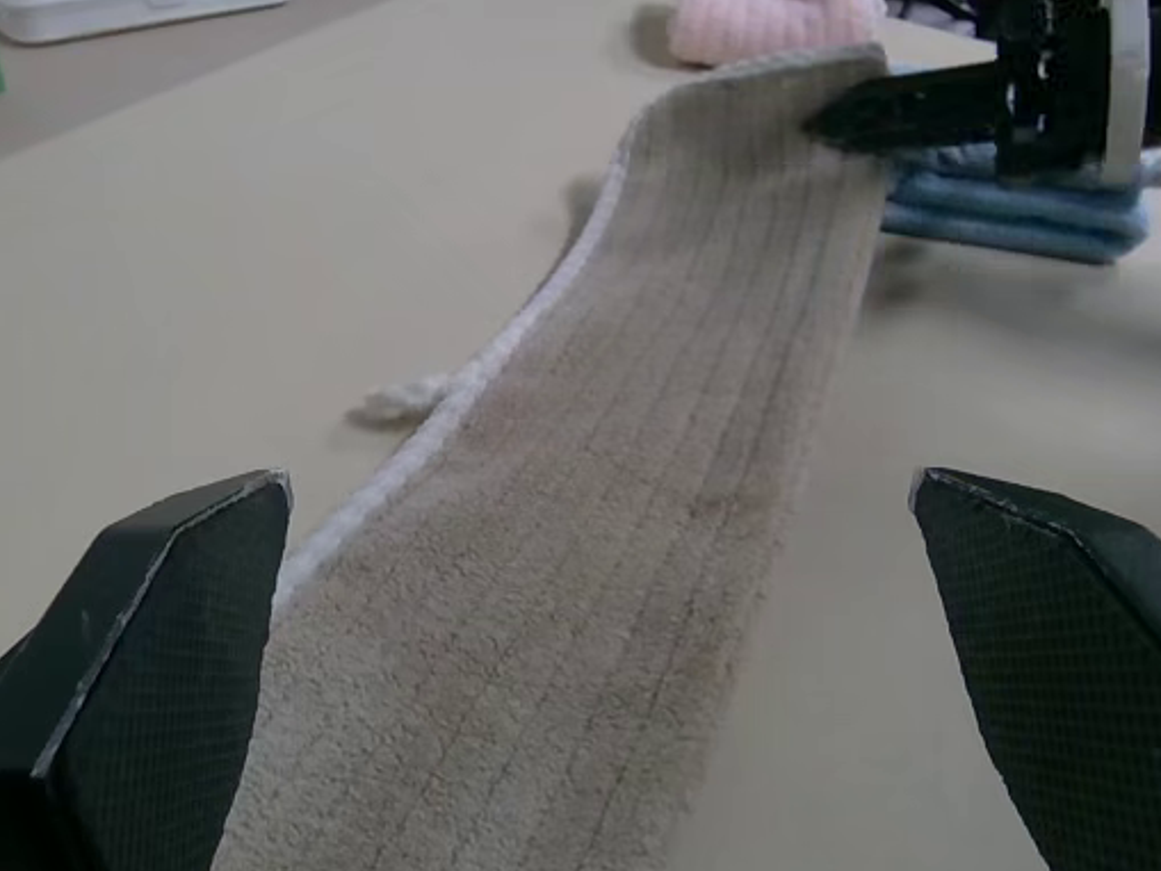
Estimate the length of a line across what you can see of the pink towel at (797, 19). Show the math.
Actual size: about 12.6 cm
Edges: (679, 2), (878, 31)
Apparent size = sqrt((878 - 679)^2 + (31 - 2)^2) = 201 px
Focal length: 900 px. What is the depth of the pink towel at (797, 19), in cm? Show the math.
Distance = focal length * actual size / apparent size = 900 * 12.6 / 201 = 56.4 cm
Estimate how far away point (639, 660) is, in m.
0.200
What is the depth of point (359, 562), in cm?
21.8
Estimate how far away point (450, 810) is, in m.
0.169
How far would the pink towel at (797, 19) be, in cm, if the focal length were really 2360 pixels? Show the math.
Distance = focal length * actual size / apparent size = 2360 * 12.6 / 201 = 147.9 cm
